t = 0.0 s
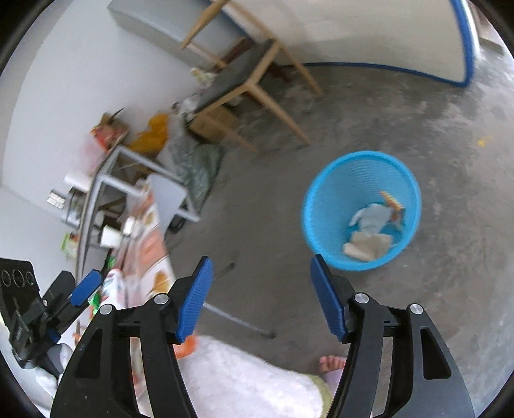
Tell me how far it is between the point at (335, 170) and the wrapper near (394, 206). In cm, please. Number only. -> 16.3
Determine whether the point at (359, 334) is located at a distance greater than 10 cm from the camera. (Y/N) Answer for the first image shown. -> N
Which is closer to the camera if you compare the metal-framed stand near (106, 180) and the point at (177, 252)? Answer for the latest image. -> metal-framed stand near (106, 180)
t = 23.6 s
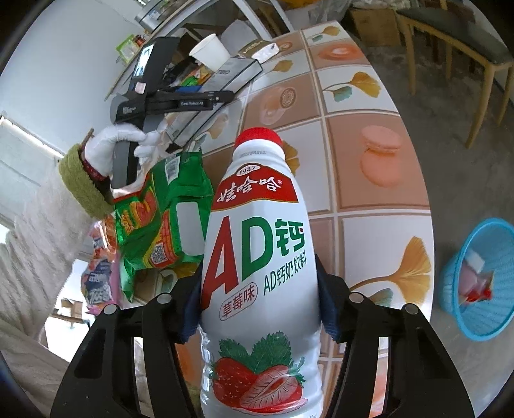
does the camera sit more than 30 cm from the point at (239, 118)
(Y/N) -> N
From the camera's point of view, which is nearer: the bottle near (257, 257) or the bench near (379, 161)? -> bottle
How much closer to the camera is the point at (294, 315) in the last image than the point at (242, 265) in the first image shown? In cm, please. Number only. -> 70.6
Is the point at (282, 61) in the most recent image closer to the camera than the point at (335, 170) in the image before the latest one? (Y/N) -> Y
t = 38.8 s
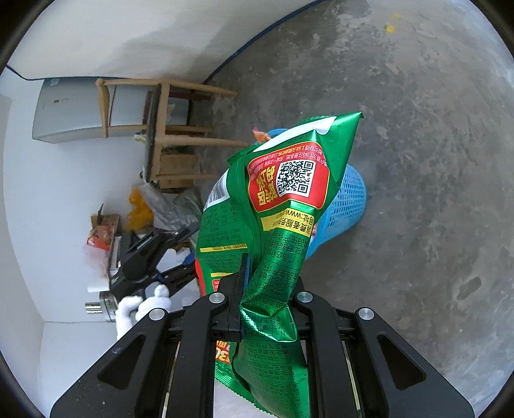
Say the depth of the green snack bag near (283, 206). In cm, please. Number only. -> 8.2
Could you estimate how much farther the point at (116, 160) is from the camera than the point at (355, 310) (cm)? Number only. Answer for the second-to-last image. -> 11.6
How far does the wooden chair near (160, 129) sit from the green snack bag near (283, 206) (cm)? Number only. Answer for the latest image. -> 72.4
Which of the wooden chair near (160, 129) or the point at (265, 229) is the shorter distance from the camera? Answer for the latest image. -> point at (265, 229)
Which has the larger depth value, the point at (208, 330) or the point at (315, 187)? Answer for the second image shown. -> point at (315, 187)
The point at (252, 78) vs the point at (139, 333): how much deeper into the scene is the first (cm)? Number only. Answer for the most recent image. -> 61.4
